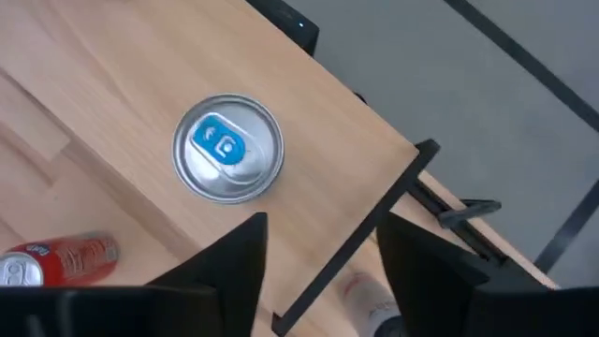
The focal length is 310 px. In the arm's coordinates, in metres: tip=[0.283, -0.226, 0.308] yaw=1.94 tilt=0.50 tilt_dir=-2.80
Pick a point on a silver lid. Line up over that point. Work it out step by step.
Silver lid: at (21, 272)
Spot straight below the gripper: (305, 217)
Gap right in the picture ≈ -0.263 m
Gap up in the picture ≈ -0.054 m
Picture right, in the arm's axes = (cos(yaw), sin(yaw)) = (cos(1.94), sin(1.94)) = (-0.361, 0.933)
Picture up, in the arm's axes = (-sin(yaw), cos(yaw)) = (-0.933, -0.361)
Move = gap right × picture right + gap up × picture up = -0.263 × (-0.361, 0.933) + (-0.054) × (-0.933, -0.361) = (0.145, -0.226) m
New position = tip + move = (0.283, -0.226) + (0.145, -0.226) = (0.428, -0.452) m
Length of the move = √(0.145² + (-0.226)²) = 0.269 m
Lined up before moving (within 0.02 m)? 0.269 ≥ 0.02, so no
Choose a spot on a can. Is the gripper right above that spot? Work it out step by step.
Can: at (69, 260)
Spot straight below the gripper: (305, 217)
Gap right in the picture ≈ -0.241 m
Gap up in the picture ≈ -0.047 m
Picture right, in the arm's axes = (cos(yaw), sin(yaw)) = (cos(1.94), sin(1.94)) = (-0.361, 0.933)
Picture up, in the arm's axes = (-sin(yaw), cos(yaw)) = (-0.933, -0.361)
Move = gap right × picture right + gap up × picture up = -0.241 × (-0.361, 0.933) + (-0.047) × (-0.933, -0.361) = (0.131, -0.208) m
New position = tip + move = (0.283, -0.226) + (0.131, -0.208) = (0.414, -0.434) m
Length of the move = √(0.131² + (-0.208)²) = 0.246 m
Lined up (within 0.02 m)? 0.246 ≥ 0.02, so no
